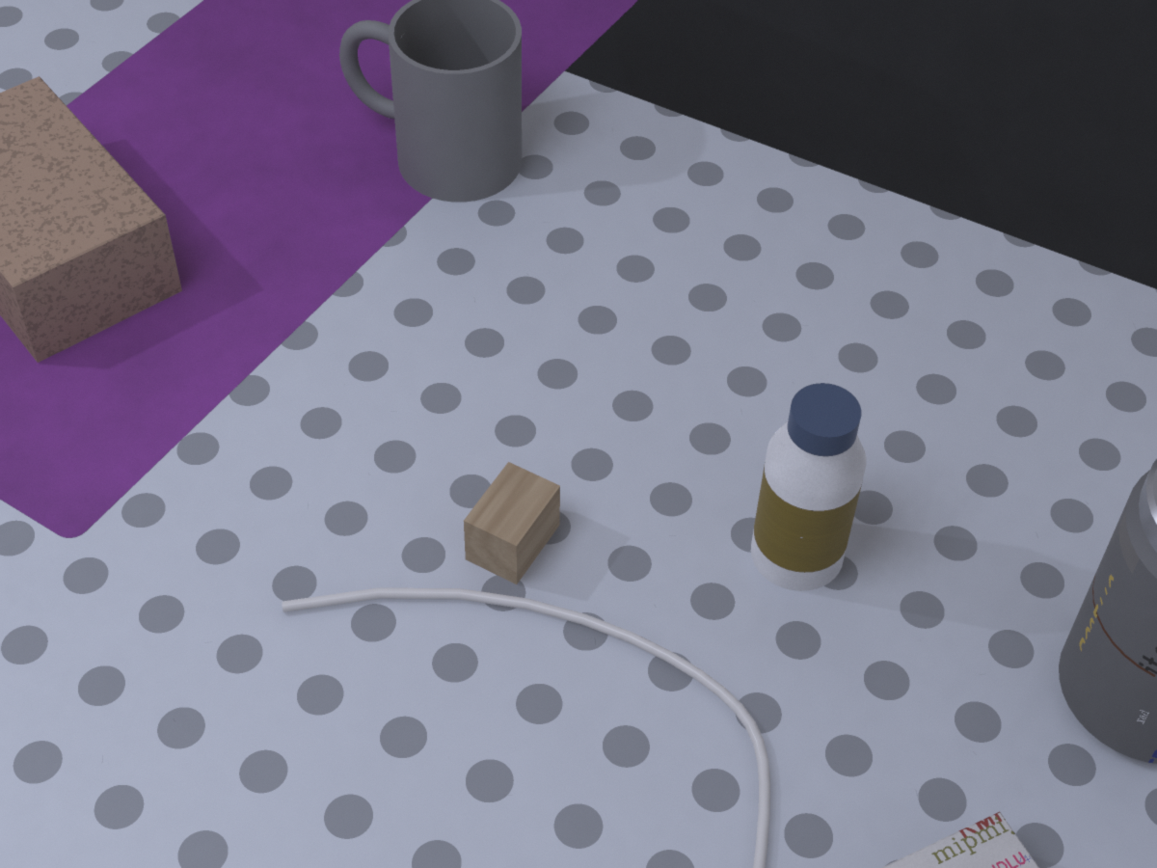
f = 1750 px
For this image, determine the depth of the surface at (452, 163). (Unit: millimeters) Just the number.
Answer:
947
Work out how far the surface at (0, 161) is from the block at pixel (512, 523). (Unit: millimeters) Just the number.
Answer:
338
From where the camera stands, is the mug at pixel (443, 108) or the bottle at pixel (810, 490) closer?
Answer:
bottle
